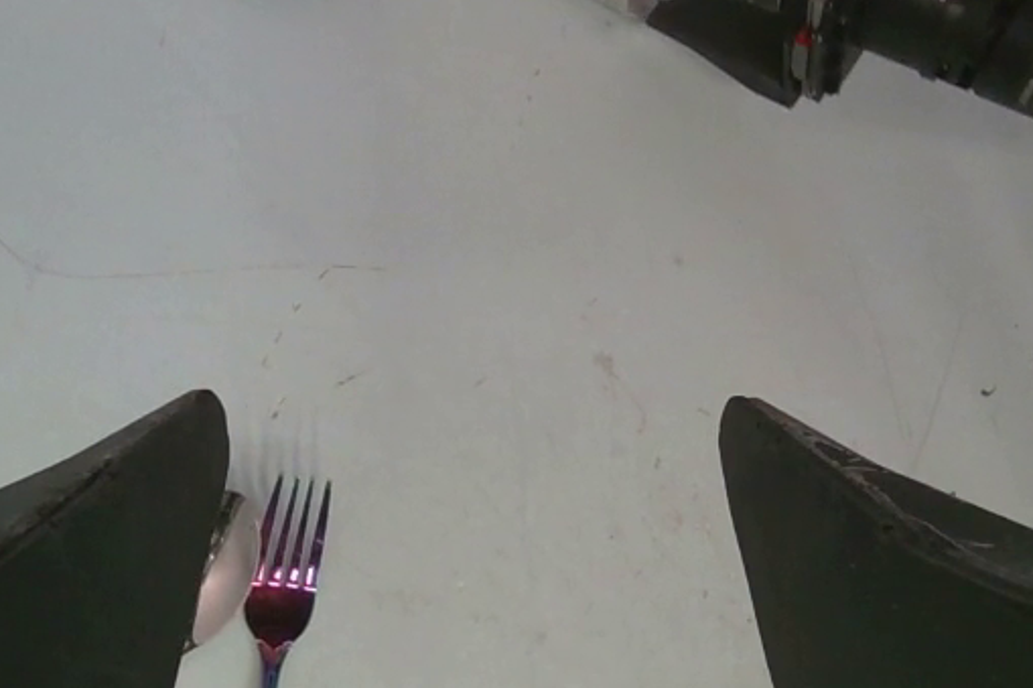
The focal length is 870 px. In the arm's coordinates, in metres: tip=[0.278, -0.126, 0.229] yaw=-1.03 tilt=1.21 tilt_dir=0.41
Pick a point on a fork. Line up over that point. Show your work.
Fork: at (283, 589)
Spot straight below the gripper: (292, 517)
Gap right in the image ≈ -0.003 m
Gap up in the image ≈ -0.028 m
Image right, in the arm's axes = (cos(yaw), sin(yaw)) = (cos(-1.03), sin(-1.03)) = (0.515, -0.857)
Image up, in the arm's axes = (-sin(yaw), cos(yaw)) = (0.857, 0.515)
Move = gap right × image right + gap up × image up = -0.003 × (0.515, -0.857) + (-0.028) × (0.857, 0.515) = (-0.026, -0.012) m
New position = tip + move = (0.278, -0.126) + (-0.026, -0.012) = (0.252, -0.138) m
Length of the move = √((-0.026)² + (-0.012)²) = 0.029 m
Lined up before moving (within 0.02 m)? 0.029 ≥ 0.02, so no
